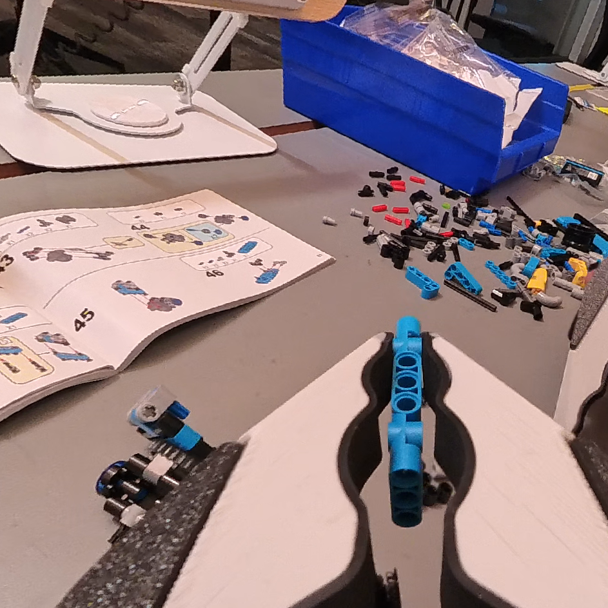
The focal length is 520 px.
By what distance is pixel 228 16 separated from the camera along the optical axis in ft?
1.670

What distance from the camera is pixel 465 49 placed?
643mm

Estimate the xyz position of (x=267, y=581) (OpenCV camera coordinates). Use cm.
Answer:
(-0.4, 3.8, 6.7)

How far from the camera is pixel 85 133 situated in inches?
20.03

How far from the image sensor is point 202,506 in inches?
3.24

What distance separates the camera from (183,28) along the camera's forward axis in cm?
350.9

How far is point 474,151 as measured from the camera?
1.747 feet

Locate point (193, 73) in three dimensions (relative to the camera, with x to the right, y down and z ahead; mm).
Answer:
(-91, -211, 578)

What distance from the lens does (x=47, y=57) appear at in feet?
7.883

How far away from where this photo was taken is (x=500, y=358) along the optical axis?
33.3 cm

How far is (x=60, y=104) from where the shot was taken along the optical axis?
53.6 centimetres
